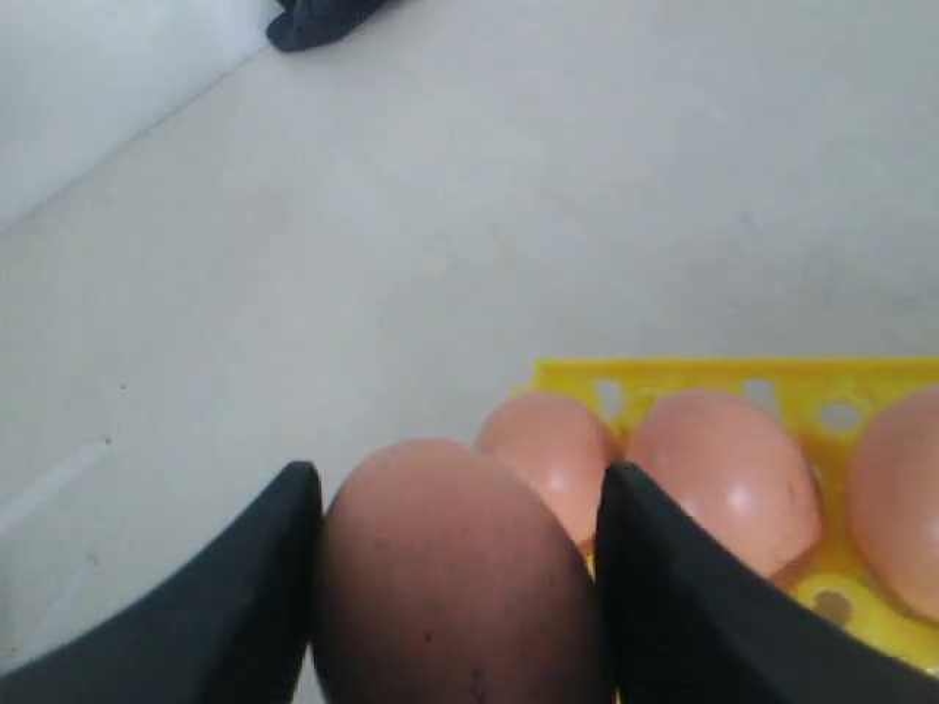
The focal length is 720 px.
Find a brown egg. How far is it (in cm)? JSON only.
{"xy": [455, 594], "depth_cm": 8.5}
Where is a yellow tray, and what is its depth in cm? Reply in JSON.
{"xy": [823, 399], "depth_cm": 21.1}
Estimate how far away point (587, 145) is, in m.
0.39
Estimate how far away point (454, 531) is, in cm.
9.0
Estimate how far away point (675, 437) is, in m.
0.17
